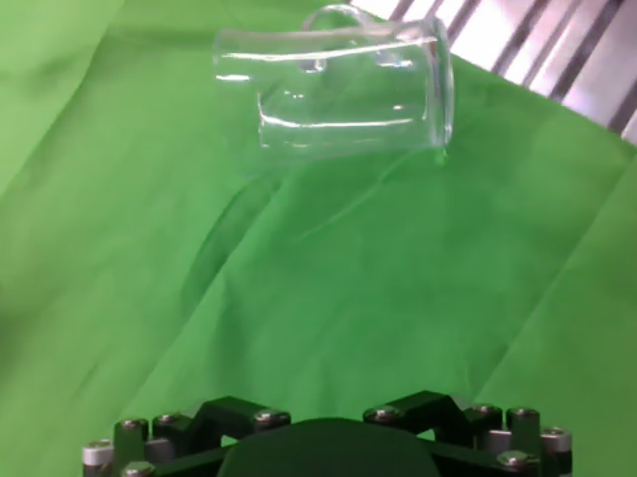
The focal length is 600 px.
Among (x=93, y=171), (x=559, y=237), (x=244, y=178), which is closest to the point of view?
(x=559, y=237)

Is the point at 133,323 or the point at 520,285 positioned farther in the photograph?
the point at 133,323

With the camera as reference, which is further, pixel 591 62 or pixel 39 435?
pixel 39 435

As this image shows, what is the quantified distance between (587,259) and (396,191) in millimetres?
120

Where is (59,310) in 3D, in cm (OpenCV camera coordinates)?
(-18.3, 5.1, 43.1)

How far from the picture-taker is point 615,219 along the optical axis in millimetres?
344

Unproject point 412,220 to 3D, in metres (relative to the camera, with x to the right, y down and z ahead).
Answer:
(0.059, -0.011, 0.377)

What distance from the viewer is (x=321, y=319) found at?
0.38 m

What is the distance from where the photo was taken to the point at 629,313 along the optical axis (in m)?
0.33

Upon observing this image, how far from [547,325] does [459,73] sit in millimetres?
168

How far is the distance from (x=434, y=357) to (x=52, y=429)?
26.1cm

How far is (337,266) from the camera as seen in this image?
384 mm

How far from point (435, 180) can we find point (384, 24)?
0.11 meters

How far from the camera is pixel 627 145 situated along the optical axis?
1.145 ft

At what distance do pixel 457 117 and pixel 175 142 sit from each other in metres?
0.20

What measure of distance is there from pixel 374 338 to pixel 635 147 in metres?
0.19

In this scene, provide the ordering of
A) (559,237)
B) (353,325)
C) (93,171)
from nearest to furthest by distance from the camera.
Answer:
(559,237) → (353,325) → (93,171)

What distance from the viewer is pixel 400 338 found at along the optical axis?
0.36 meters

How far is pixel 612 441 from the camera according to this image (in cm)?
32.4

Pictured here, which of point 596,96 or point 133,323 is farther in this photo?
point 133,323

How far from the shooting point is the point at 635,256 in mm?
337

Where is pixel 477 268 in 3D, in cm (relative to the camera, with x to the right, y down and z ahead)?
(9.6, 1.8, 36.0)

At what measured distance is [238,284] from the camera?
15.75 inches
